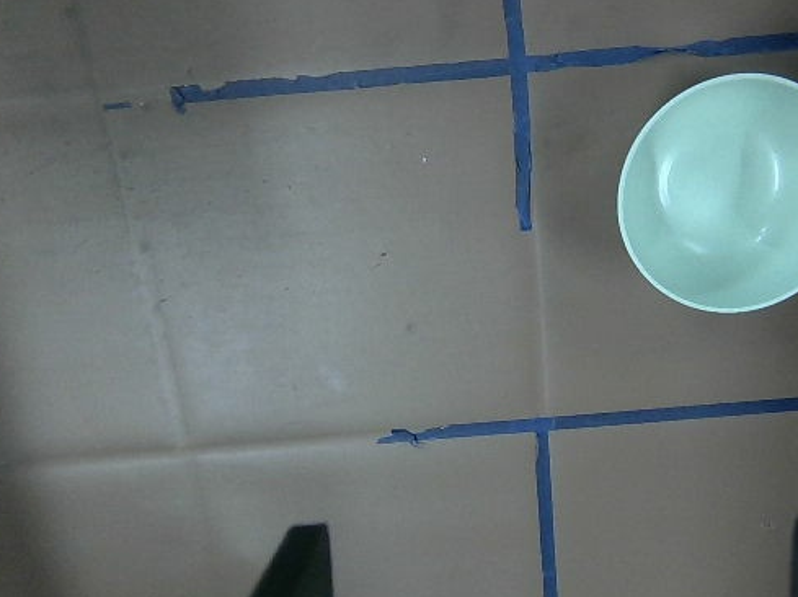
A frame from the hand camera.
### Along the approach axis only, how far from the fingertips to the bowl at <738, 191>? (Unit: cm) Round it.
31 cm

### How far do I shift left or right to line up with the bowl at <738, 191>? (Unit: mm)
Right: 132 mm

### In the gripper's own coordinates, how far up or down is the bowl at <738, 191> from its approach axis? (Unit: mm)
Up: 75 mm

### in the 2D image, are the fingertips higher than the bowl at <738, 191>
No

